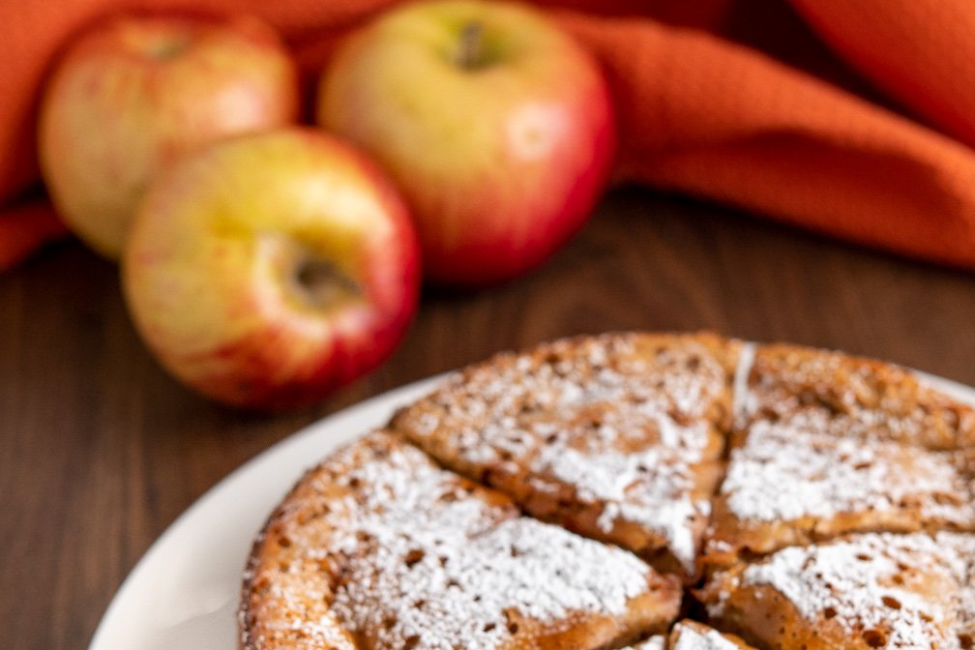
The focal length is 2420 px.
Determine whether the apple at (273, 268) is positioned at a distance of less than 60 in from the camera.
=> Yes.
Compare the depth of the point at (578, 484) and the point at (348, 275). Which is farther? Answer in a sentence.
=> Measured from the camera, the farther of the point at (578, 484) and the point at (348, 275) is the point at (348, 275).
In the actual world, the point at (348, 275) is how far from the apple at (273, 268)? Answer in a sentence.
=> Going straight from the point at (348, 275) to the apple at (273, 268) covers 1 in.
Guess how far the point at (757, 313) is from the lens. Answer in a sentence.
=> Measured from the camera, the point at (757, 313) is 29 in away.
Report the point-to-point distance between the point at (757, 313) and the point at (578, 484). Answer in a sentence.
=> From the point at (757, 313) to the point at (578, 484) it is 7 in.
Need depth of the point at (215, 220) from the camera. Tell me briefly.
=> The point at (215, 220) sits 26 in from the camera.
